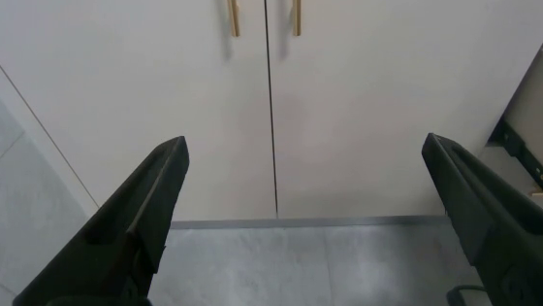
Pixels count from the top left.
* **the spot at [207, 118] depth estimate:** 51.8 centimetres
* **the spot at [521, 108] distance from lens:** 50.9 centimetres
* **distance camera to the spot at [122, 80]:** 47.1 centimetres
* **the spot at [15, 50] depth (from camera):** 44.3 centimetres
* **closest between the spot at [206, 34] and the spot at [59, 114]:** the spot at [206, 34]
